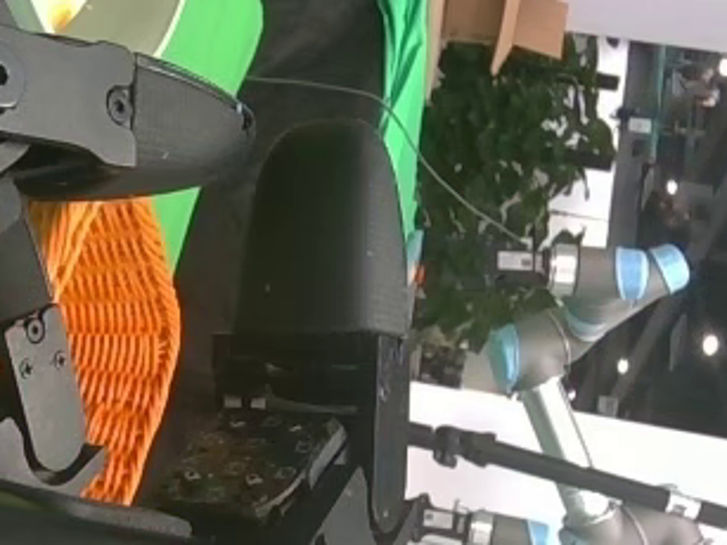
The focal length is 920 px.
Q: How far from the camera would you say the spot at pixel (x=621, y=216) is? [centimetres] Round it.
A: 589
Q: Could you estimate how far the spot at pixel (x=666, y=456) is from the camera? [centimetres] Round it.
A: 209
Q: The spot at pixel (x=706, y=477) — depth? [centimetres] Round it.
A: 207
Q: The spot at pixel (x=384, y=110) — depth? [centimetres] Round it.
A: 119
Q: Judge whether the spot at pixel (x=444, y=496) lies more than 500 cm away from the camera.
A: no
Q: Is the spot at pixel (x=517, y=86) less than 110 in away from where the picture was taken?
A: no
